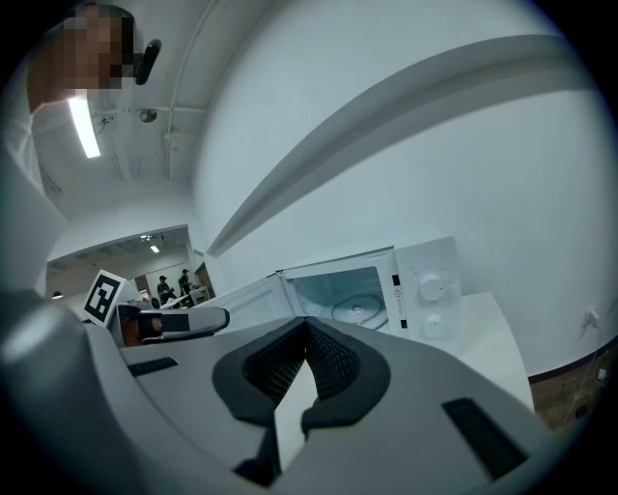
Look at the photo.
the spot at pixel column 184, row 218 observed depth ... 234.2 cm
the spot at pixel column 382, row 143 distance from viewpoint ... 46.4 cm
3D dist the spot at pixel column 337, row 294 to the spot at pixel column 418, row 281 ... 46.7 cm
